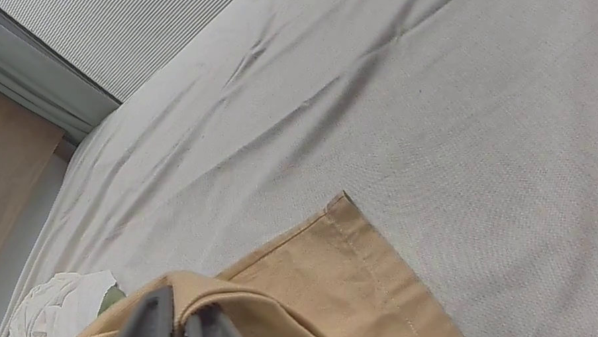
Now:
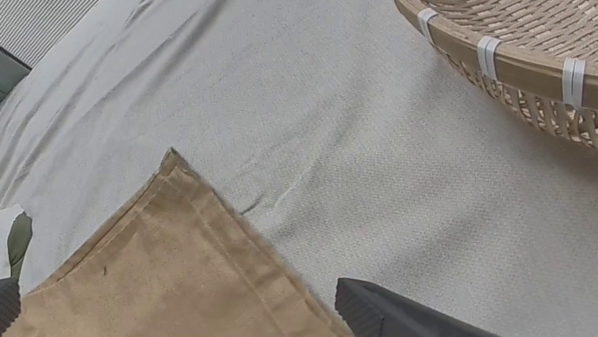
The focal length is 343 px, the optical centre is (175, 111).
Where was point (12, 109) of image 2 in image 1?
[101, 146]
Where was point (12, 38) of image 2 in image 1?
[101, 71]
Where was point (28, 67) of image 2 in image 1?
[118, 101]
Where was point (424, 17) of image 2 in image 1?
moved
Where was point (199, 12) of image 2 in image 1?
[340, 75]
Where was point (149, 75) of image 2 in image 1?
[278, 150]
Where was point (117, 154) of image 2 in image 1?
[240, 249]
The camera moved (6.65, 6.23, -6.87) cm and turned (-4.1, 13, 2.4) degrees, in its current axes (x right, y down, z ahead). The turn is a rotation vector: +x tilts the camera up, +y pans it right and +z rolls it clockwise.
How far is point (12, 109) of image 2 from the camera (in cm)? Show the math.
In image 1: (101, 146)
Lens distortion: too large to triangulate
Estimated depth ≈ 107.8 cm
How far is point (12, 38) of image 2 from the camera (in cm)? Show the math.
In image 1: (101, 71)
Lens distortion: too large to triangulate
Estimated depth ≈ 131.6 cm
